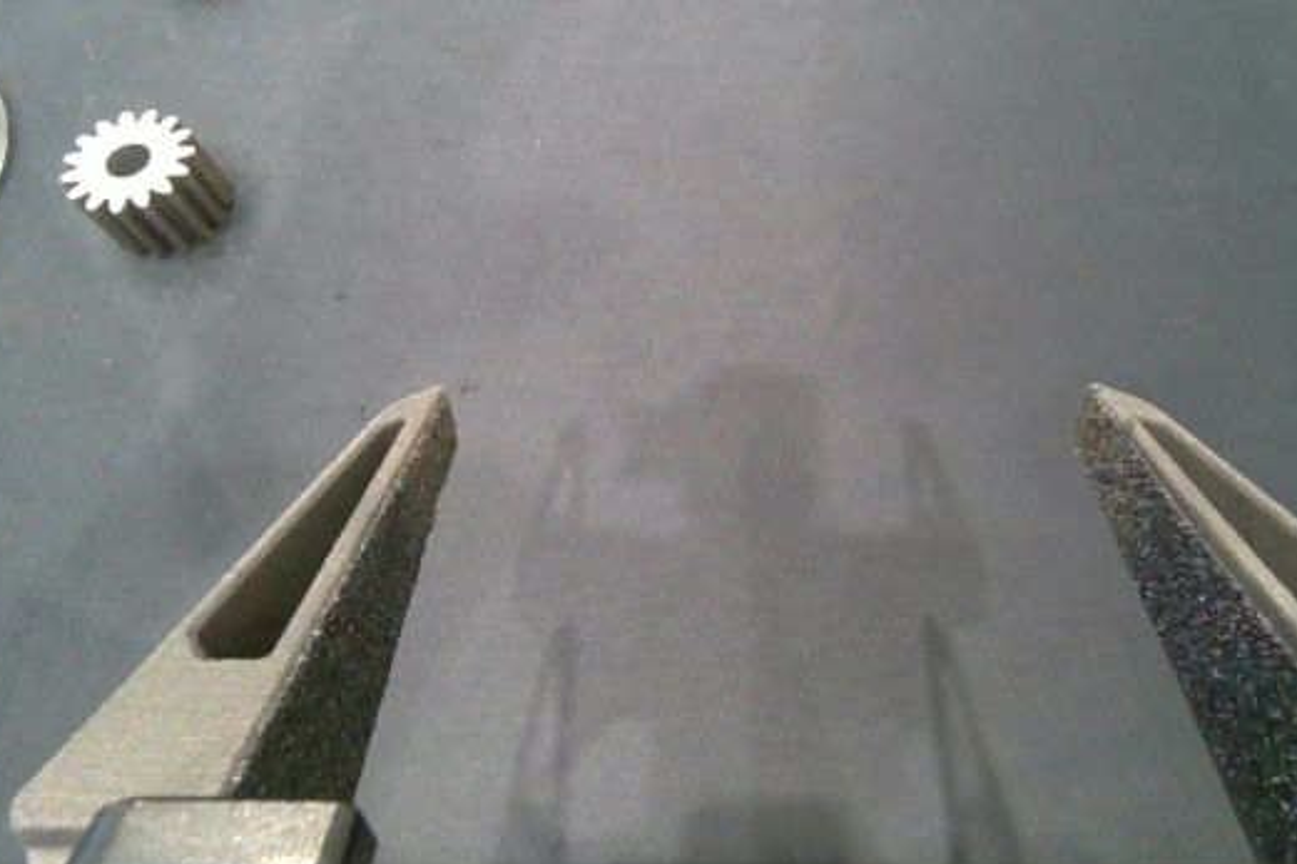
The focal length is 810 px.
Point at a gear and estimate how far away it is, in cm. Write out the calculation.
Position in the image: (150, 187)
Edge pixels: (106, 228), (194, 140)
Size in pixels = sqrt((194 - 106)^2 + (228 - 140)^2) = 124 px
Real size ≈ 4.1 cm
Depth = focal length * real size / size in pixels = 810 * 4.1 / 124 = 26.8 cm
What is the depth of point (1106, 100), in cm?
29.9
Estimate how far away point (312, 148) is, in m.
0.296
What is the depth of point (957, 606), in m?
0.229
